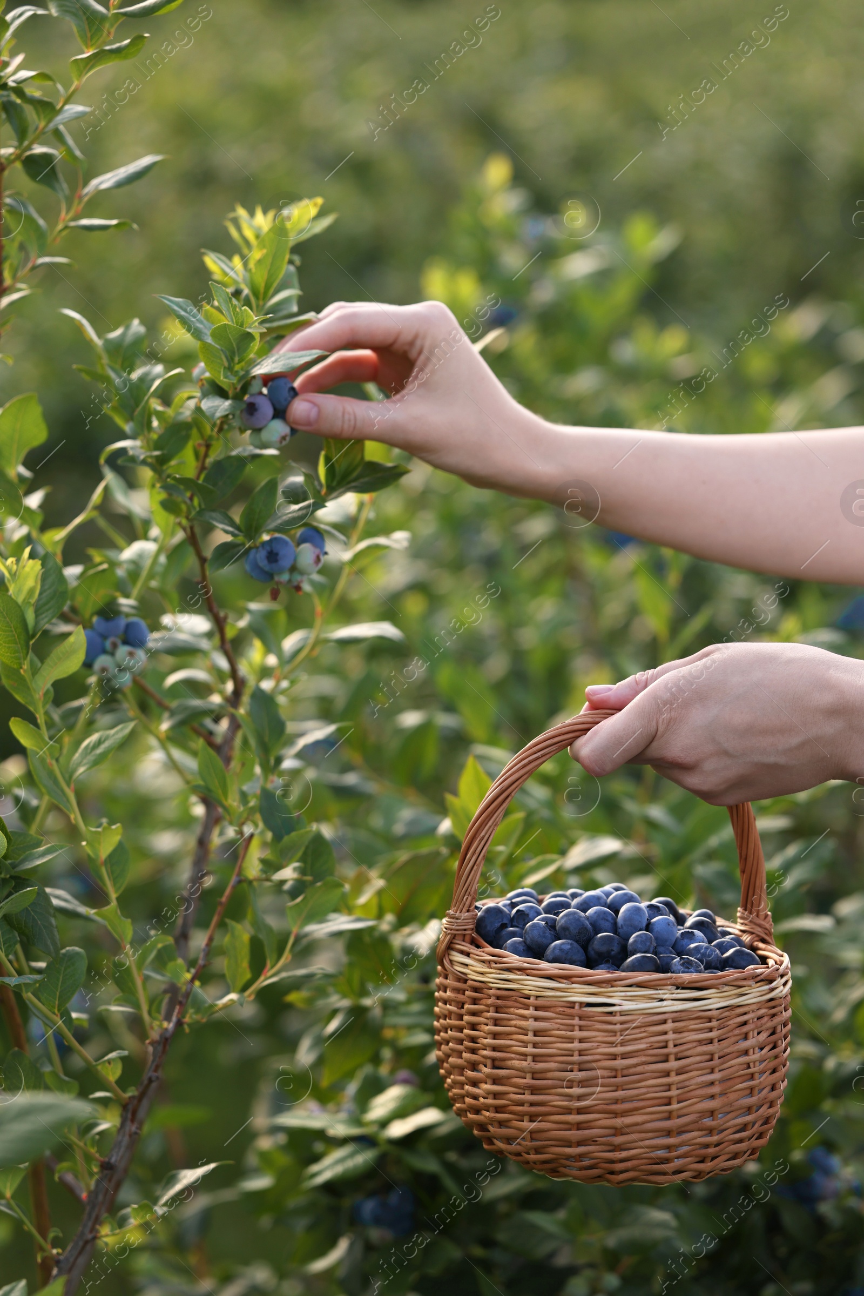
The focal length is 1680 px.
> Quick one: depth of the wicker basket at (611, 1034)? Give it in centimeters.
84.1
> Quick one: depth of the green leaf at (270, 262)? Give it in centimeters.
95.6
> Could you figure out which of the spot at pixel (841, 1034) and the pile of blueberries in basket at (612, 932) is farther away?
spot at pixel (841, 1034)
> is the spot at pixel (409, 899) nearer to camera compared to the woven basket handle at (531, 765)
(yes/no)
no
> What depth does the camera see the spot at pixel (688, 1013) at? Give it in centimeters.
84.4
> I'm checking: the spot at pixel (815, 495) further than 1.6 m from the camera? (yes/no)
no
